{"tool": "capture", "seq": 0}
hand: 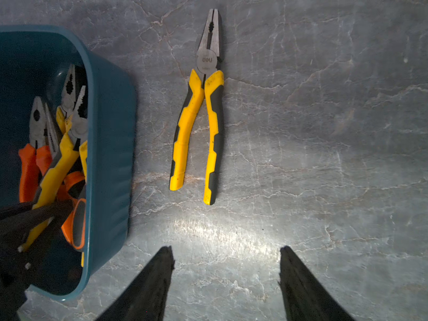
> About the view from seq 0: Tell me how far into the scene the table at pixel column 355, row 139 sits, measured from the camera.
6.0 inches
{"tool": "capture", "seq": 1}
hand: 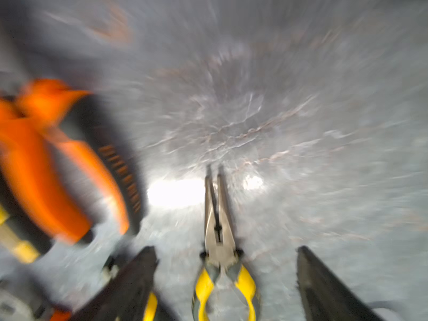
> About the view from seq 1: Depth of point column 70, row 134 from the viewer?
3.6 inches
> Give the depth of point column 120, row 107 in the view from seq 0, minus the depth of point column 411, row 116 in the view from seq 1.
3.3 inches
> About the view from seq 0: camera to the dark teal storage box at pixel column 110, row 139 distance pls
7.1 inches
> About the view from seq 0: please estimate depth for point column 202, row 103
7.6 inches
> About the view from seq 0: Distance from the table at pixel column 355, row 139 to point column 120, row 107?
8.8 inches
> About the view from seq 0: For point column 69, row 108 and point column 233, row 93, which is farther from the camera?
Point column 69, row 108
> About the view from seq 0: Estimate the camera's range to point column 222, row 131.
6.9 inches
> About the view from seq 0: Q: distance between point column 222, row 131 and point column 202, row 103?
1.6 inches
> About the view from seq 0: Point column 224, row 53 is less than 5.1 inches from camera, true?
No
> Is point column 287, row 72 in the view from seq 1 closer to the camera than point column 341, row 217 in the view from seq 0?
Yes
